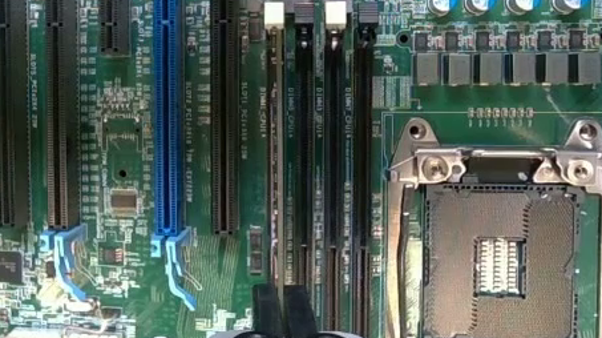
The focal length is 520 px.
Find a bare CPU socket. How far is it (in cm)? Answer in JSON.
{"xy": [505, 257], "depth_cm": 18.1}
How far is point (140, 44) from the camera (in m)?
0.196
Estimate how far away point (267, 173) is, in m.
0.189
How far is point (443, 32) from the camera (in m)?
0.182
